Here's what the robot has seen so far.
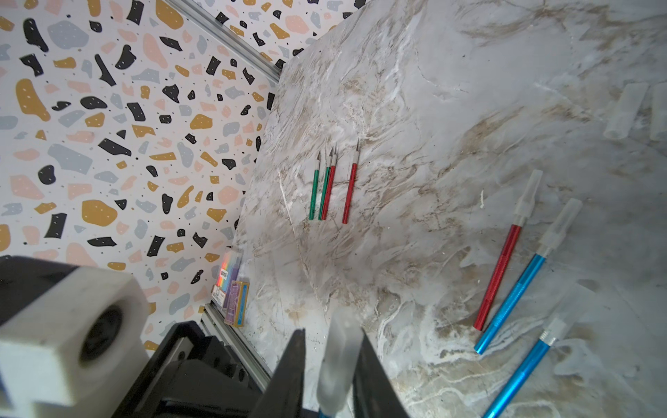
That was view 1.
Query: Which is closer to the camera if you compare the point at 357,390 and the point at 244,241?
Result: Of the two, the point at 357,390 and the point at 244,241, the one nearest the camera is the point at 357,390.
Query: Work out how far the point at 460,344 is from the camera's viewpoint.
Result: From the viewpoint of this photo, the point at 460,344 is 22.2 cm away.
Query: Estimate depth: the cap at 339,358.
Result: Seen from the camera, the cap at 339,358 lies at a depth of 7.5 cm.
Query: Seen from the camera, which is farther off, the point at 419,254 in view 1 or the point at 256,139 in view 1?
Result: Seen from the camera, of the point at 419,254 in view 1 and the point at 256,139 in view 1 the further one is the point at 256,139 in view 1.
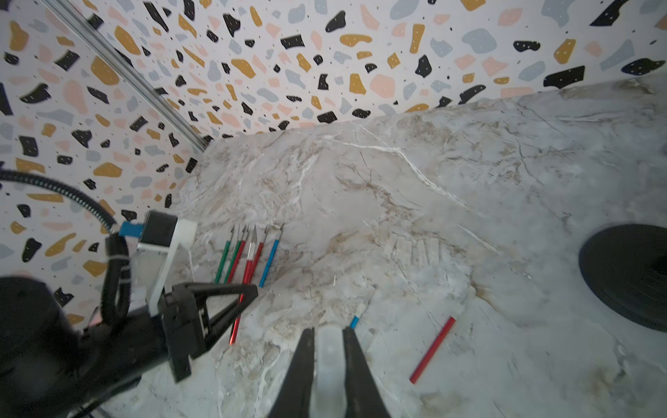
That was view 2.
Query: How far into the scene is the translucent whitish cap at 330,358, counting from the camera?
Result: Measured from the camera, the translucent whitish cap at 330,358 is 7.2 cm away.
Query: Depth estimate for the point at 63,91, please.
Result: The distance between the camera and the point at 63,91 comes out to 58.1 cm.
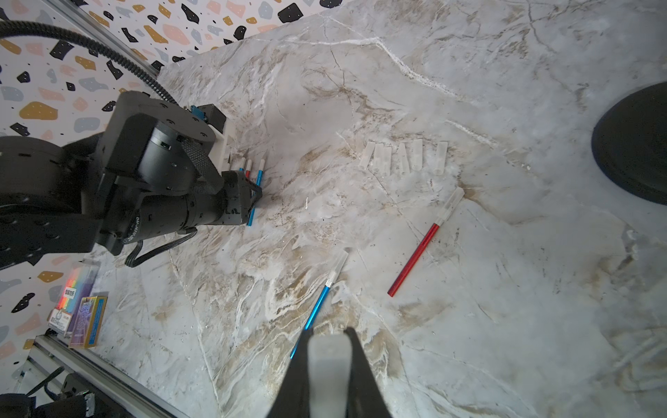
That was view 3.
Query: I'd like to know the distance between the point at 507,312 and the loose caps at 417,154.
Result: The straight-line distance between the point at 507,312 and the loose caps at 417,154 is 18.7 cm.
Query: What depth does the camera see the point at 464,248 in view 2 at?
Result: The point at 464,248 in view 2 lies at roughly 35.7 cm from the camera.
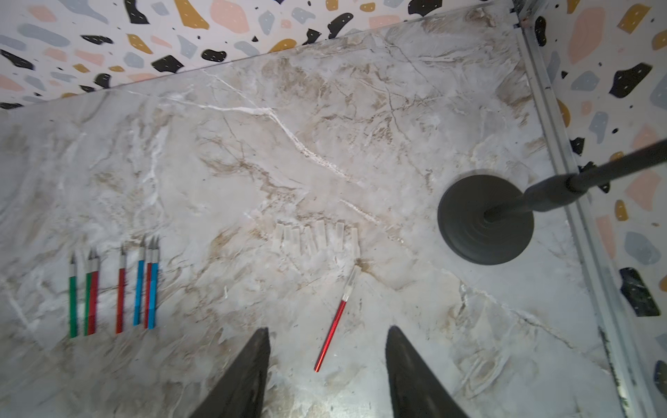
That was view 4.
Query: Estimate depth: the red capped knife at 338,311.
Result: From where the picture was taken, the red capped knife at 338,311 is about 32.3 cm away.
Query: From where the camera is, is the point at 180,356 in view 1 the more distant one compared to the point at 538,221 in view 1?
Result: No.
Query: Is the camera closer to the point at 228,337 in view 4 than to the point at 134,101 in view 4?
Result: Yes.
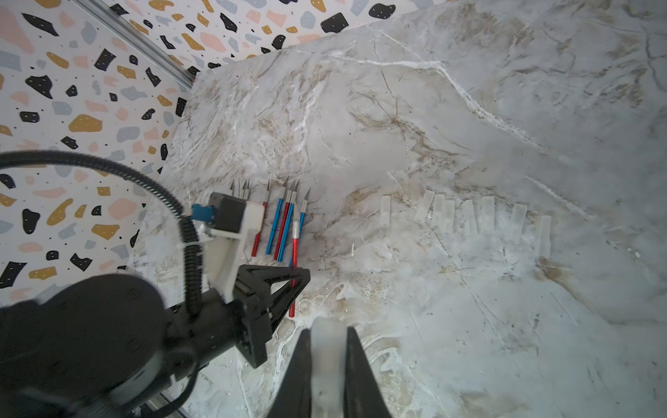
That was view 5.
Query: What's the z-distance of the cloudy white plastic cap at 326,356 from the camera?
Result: The photo places the cloudy white plastic cap at 326,356 at a depth of 7.4 cm.
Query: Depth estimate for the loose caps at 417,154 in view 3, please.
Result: From where the picture was taken, the loose caps at 417,154 in view 3 is about 30.4 cm away.
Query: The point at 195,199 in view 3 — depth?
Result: From the lens, the point at 195,199 in view 3 is about 25.6 cm away.
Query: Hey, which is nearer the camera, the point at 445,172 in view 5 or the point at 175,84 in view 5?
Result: Weighing the point at 445,172 in view 5 against the point at 175,84 in view 5 for camera distance, the nearer is the point at 445,172 in view 5.
